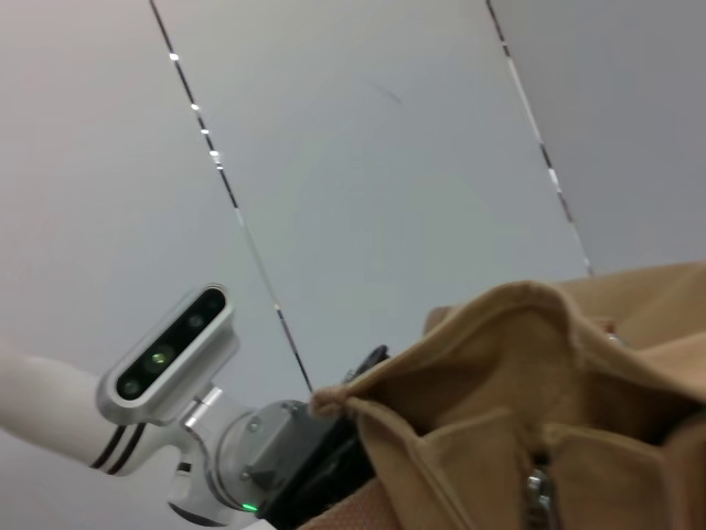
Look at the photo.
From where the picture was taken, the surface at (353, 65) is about 83.7 centimetres away.
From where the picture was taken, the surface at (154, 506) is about 77.7 centimetres away.
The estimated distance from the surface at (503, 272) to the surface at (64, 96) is 57.2 centimetres.
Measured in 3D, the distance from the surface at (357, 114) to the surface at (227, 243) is 22.9 centimetres.
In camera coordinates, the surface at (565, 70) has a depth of 80.1 centimetres.
